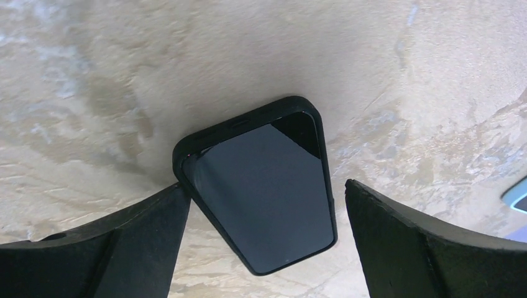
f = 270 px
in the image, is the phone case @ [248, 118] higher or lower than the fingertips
Higher.

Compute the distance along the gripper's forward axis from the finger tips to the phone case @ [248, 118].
1.7 cm.

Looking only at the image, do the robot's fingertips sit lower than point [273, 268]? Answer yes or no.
No.

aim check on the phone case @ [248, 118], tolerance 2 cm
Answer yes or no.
No.

